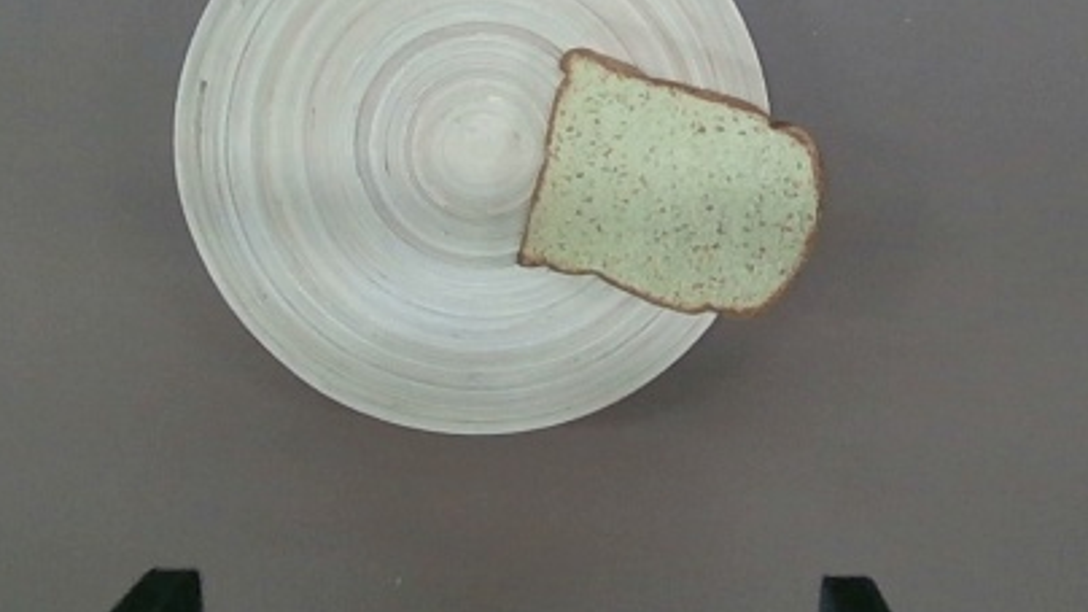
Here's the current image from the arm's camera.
the bread seen at 677,195 width, estimated: 13.9cm
straight-line distance the bread seen at 677,195 to the plate seen at 372,68: 17.0cm
measured depth of the plate: 54.0cm
the bread seen at 677,195 range from camera: 51.9cm
